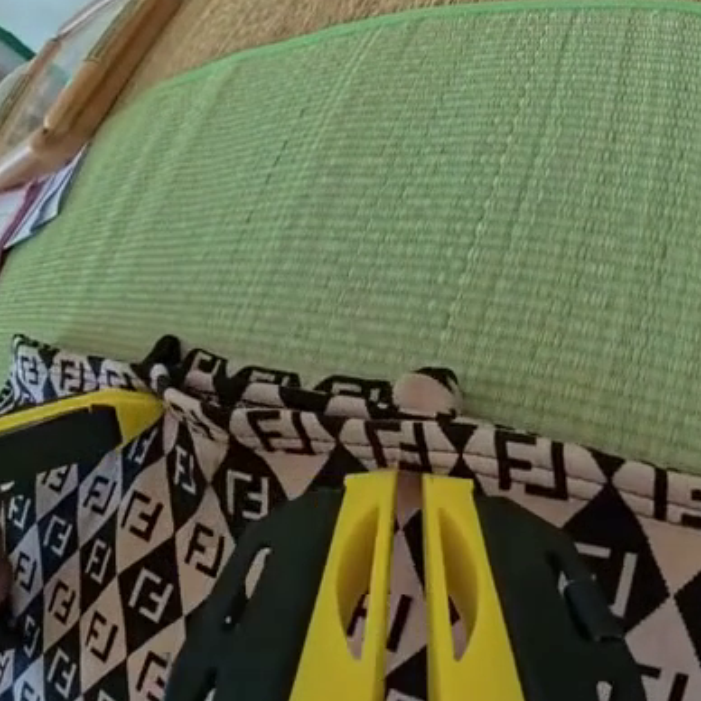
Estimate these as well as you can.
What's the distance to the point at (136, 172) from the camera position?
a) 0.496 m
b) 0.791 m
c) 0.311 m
a)
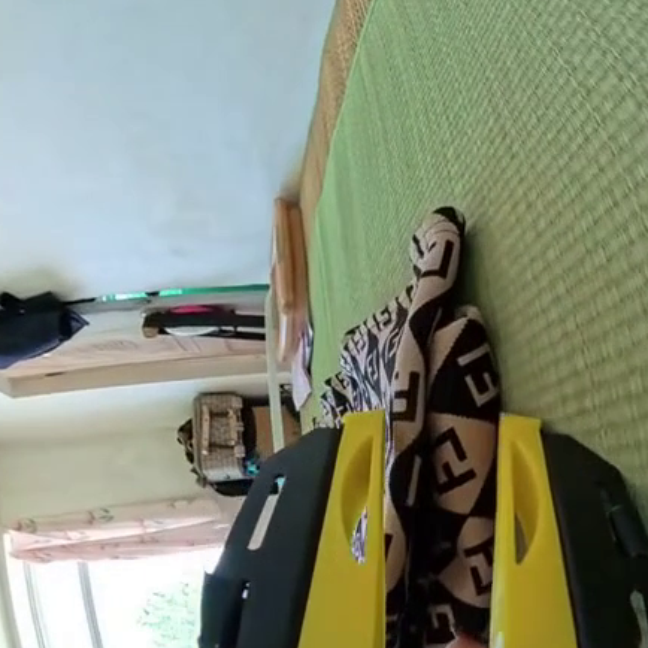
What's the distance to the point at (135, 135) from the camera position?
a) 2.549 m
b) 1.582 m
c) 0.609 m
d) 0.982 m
d)
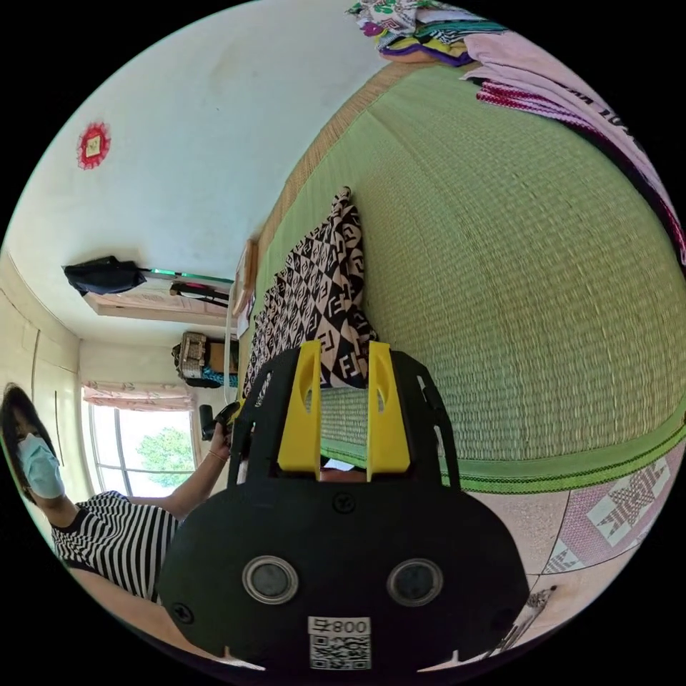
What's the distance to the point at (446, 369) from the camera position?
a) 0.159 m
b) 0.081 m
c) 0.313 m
a)
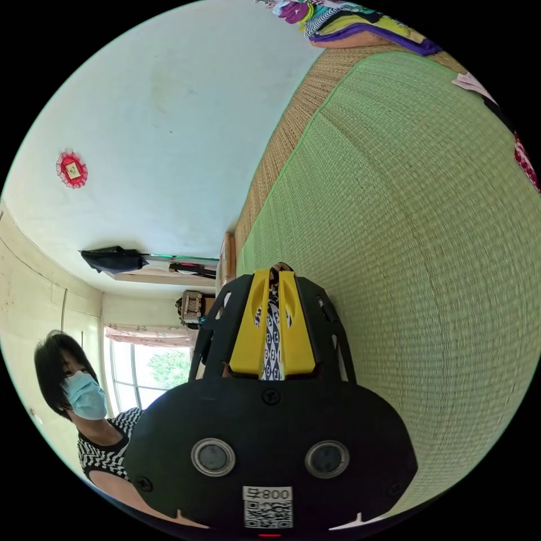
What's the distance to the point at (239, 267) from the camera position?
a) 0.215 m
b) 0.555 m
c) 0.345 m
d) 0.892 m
d)
